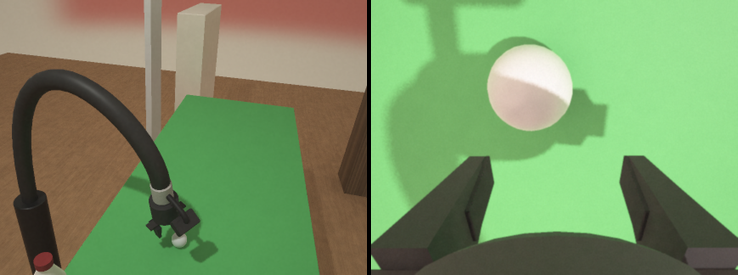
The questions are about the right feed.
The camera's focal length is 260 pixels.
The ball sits 35 millimetres from the gripper's fingertips.
